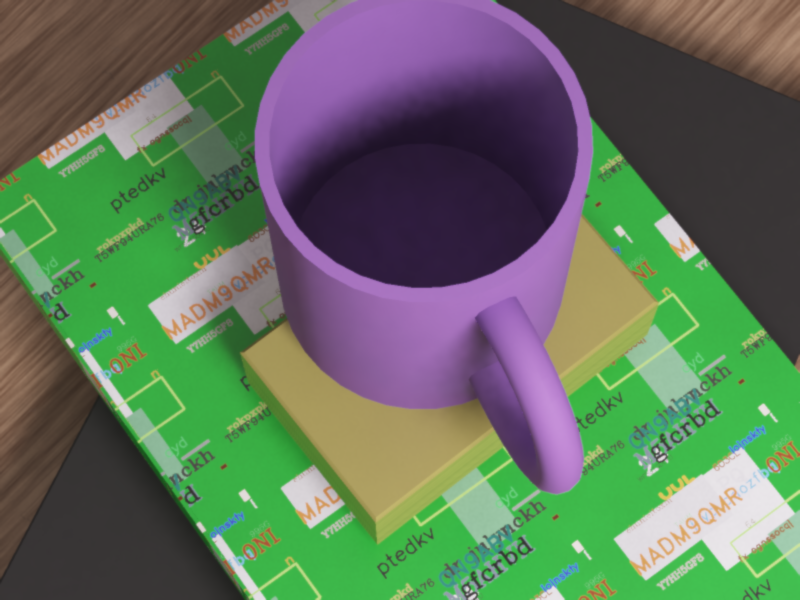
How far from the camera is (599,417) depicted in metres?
0.535

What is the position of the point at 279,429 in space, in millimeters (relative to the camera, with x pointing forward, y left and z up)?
(535, 30, -33)

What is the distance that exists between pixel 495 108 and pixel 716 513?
119mm

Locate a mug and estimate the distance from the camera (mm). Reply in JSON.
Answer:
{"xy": [431, 200], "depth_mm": 519}

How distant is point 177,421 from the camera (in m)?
0.536

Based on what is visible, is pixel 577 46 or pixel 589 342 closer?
pixel 589 342

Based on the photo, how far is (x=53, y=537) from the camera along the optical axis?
1.821 ft

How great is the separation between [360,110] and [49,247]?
0.103 meters

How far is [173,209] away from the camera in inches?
21.77

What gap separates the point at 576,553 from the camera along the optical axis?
0.525 m

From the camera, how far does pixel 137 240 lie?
550mm

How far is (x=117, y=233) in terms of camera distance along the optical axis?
21.69 inches

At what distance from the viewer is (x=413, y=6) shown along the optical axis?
0.449 meters

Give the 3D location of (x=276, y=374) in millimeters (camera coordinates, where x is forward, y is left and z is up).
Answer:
(510, 30, -18)

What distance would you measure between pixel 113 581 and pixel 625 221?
0.162 meters

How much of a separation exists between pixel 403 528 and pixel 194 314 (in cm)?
7.7

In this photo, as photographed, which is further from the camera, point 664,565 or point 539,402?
point 664,565

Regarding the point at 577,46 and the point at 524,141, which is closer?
the point at 524,141
